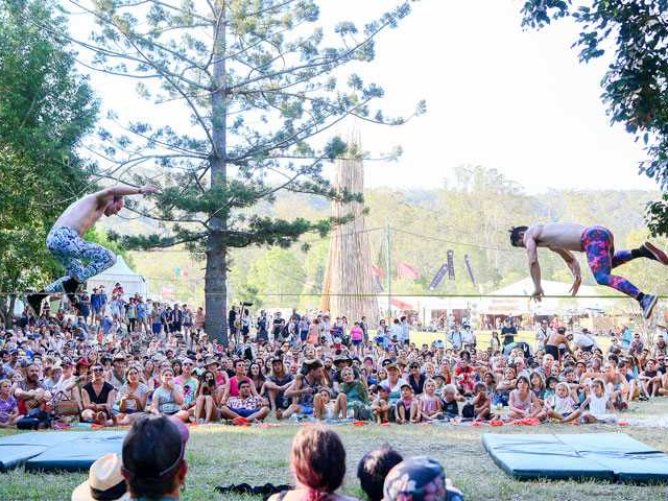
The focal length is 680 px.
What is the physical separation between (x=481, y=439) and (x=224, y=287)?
9.98m

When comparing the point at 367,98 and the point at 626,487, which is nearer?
the point at 626,487

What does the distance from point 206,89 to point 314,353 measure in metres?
7.75

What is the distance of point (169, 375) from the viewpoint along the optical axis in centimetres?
883

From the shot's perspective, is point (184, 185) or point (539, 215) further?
point (539, 215)

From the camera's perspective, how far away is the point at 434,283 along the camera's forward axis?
30.1 meters

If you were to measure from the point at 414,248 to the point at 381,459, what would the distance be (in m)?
55.4

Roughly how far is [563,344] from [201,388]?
723cm

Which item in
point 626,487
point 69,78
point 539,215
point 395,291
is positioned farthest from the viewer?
point 539,215

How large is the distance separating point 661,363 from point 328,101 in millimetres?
9297

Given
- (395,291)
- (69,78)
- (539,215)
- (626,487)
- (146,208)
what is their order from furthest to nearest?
(539,215)
(395,291)
(69,78)
(146,208)
(626,487)

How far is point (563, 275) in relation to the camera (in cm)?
4238

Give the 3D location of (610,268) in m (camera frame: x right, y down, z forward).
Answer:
(2.23, 0.15, 5.49)

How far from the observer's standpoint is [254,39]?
643 inches

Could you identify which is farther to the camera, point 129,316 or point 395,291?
point 395,291

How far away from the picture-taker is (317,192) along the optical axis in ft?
54.6

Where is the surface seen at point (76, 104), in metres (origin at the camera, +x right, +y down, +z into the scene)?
(-6.89, -3.90, 18.34)

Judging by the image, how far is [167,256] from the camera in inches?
3041

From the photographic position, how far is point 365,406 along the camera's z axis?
29.5ft

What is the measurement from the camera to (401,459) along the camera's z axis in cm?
231

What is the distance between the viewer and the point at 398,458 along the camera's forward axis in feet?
7.63

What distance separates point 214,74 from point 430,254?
1659 inches

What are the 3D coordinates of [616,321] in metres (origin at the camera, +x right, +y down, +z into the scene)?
(12.18, 3.08, 29.39)
